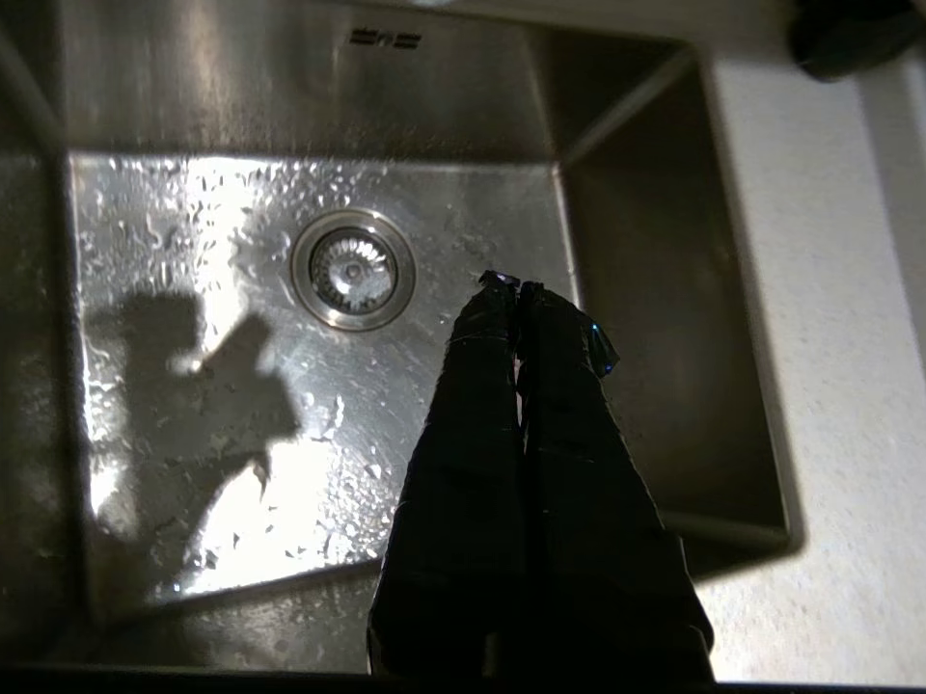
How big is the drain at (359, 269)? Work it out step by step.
True size ≈ 11.4 cm
Opposite edges: (291, 269), (414, 269)
Size in pixels = 414 - 291 = 123 px
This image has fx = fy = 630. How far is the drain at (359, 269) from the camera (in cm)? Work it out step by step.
Depth = focal length × true size / size in pixels = 630 × 11.4 / 123 = 58.4 cm
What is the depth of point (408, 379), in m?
0.590
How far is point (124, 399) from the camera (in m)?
0.498
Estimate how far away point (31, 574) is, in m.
0.371
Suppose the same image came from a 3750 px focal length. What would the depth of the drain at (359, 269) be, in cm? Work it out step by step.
Depth = focal length × true size / size in pixels = 3750 × 11.4 / 123 = 347.6 cm
